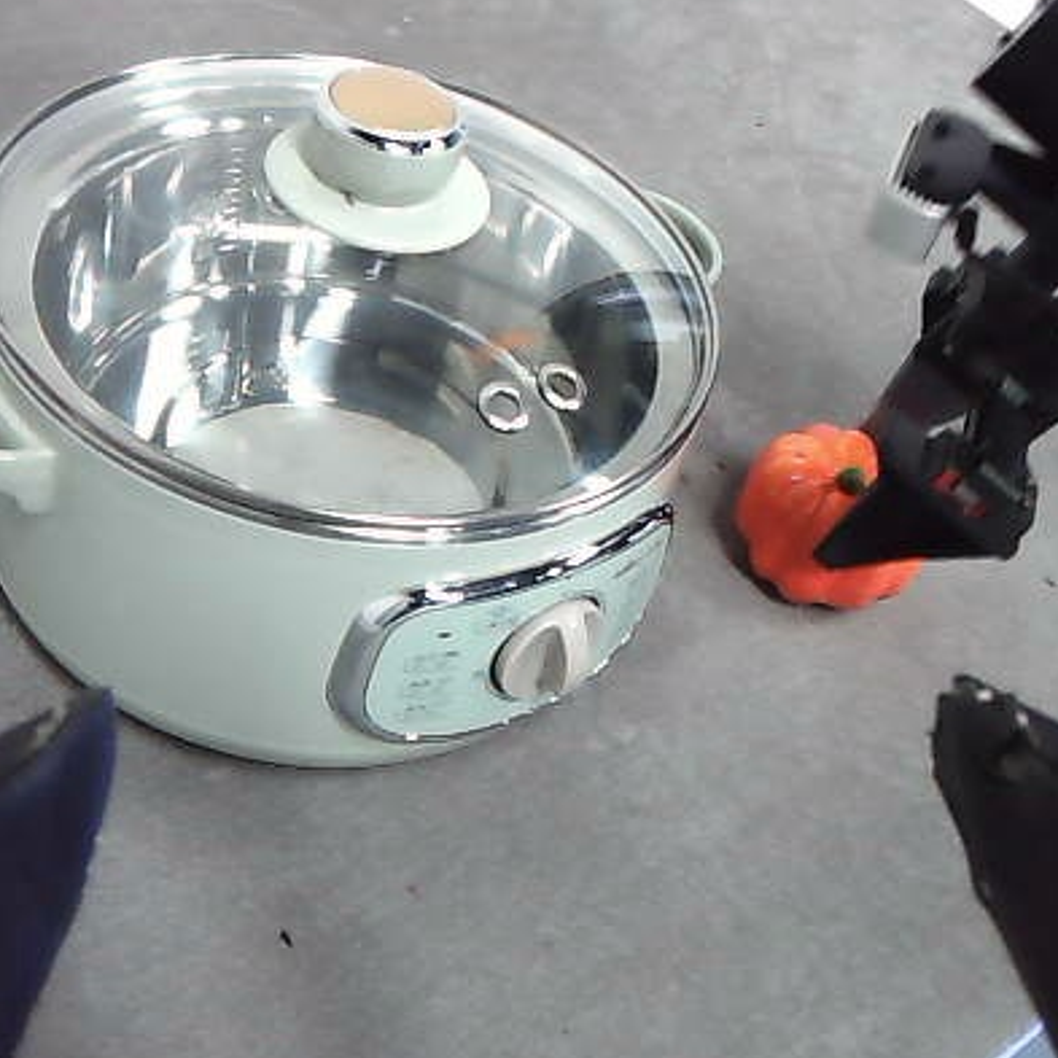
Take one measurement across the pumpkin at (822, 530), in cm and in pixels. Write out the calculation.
Real size ≈ 8.0 cm
Opposite edges: (782, 434), (855, 608)
Size in the image = √((855 − 782)² + (608 − 434)²) = 189 px
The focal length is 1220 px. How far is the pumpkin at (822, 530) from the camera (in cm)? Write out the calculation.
Depth = focal length × real size ÷ size in the image = 1220 × 8.0 ÷ 189 = 51.6 cm
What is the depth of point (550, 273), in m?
0.477
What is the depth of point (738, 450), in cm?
59.5
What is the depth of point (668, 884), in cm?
42.7
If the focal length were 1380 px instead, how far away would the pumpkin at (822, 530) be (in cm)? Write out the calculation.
Depth = focal length × real size ÷ size in the image = 1380 × 8.0 ÷ 189 = 58.4 cm
